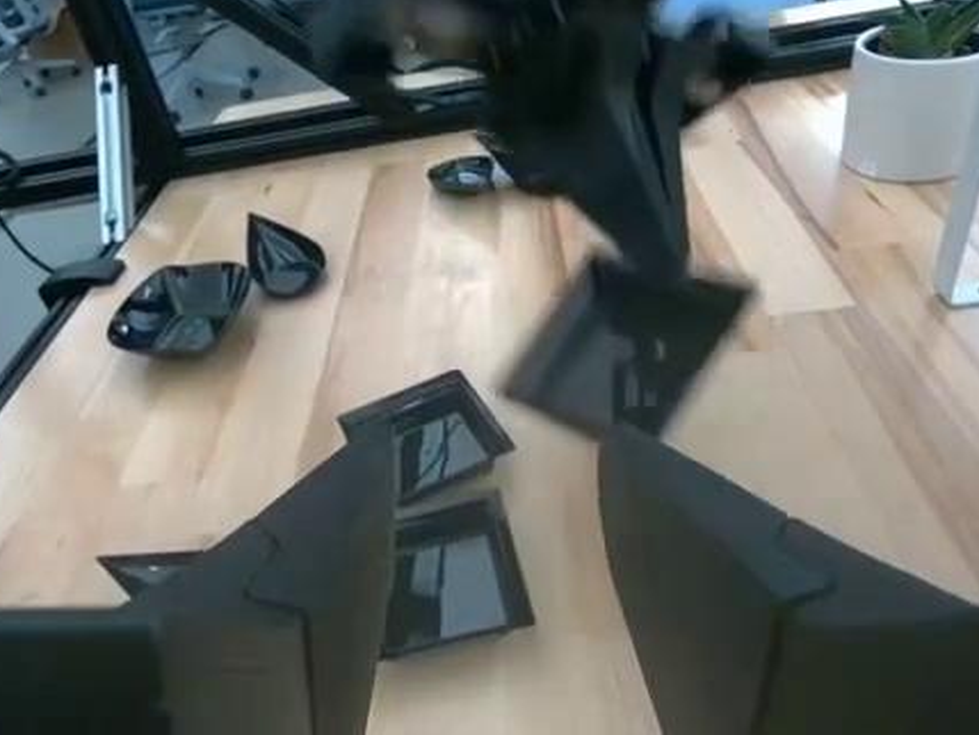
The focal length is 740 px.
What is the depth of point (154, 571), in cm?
28.2
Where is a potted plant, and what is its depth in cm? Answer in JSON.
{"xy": [920, 58], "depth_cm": 41.7}
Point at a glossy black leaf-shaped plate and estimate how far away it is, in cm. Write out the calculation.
Pixel: (174, 316)
Opposite edges: (117, 310), (238, 310)
Size in the image = 238 - 117 = 121 px
Physical size ≈ 7.2 cm
Distance from the camera = focal length * physical size / size in the image = 740 * 7.2 / 121 = 44.0 cm
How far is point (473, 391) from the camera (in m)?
0.35
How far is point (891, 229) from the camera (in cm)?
40.9
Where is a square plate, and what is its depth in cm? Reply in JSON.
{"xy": [452, 439], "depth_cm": 32.4}
